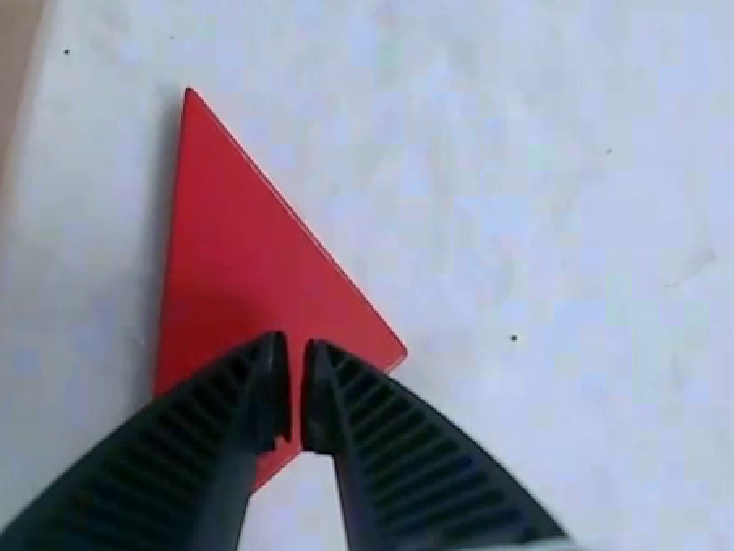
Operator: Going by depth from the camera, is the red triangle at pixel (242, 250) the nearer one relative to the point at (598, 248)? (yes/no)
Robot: yes
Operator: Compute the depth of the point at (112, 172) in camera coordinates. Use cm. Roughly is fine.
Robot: 14 cm
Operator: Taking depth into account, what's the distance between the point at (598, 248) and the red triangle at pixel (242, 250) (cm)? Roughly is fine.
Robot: 8 cm
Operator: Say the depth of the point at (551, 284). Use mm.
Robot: 161 mm
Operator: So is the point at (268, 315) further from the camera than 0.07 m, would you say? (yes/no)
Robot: yes
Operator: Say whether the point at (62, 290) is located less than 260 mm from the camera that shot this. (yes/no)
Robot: yes
